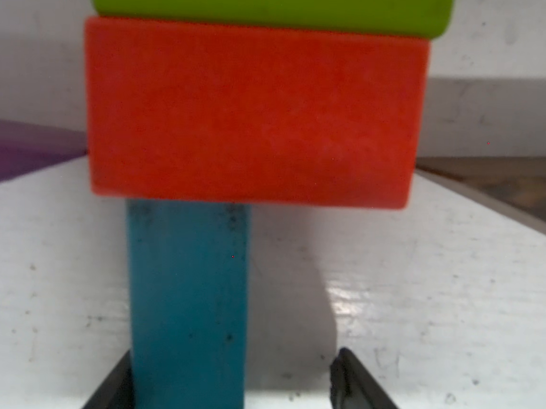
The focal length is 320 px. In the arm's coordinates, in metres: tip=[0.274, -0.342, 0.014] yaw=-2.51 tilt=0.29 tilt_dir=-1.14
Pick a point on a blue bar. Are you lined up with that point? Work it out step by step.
Blue bar: at (186, 307)
Spot straight below the gripper: (236, 362)
Error right in the picture ~ -0.013 m
Error up in the picture ~ 0.025 m
Picture right, in the arm's axes = (cos(yaw), sin(yaw)) = (cos(-2.51), sin(-2.51)) = (-0.807, -0.590)
Picture up, in the arm's axes = (-sin(yaw), cos(yaw)) = (0.590, -0.807)
Move = error right * picture right + error up * picture up = -0.013 * (-0.807, -0.590) + 0.025 * (0.590, -0.807) = (0.025, -0.013) m
Goal = tip + move = (0.274, -0.342) + (0.025, -0.013) = (0.299, -0.355) m
Length of the move = sqrt(0.025**2 + (-0.013)**2) = 0.028 m
Lined up (within 0.02 m)? 0.028 >= 0.02, so no
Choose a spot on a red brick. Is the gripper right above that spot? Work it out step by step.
Red brick: at (251, 114)
Spot straight below the gripper: (236, 362)
Error right in the picture ~ 0.002 m
Error up in the picture ~ 0.068 m
Picture right, in the arm's axes = (cos(yaw), sin(yaw)) = (cos(-2.51), sin(-2.51)) = (-0.807, -0.590)
Picture up, in the arm's axes = (-sin(yaw), cos(yaw)) = (0.590, -0.807)
Move = error right * picture right + error up * picture up = 0.002 * (-0.807, -0.590) + 0.068 * (0.590, -0.807) = (0.039, -0.056) m
Goal = tip + move = (0.274, -0.342) + (0.039, -0.056) = (0.313, -0.398) m
Length of the move = sqrt(0.039**2 + (-0.056)**2) = 0.068 m
Lined up (within 0.02 m)? 0.068 >= 0.02, so no
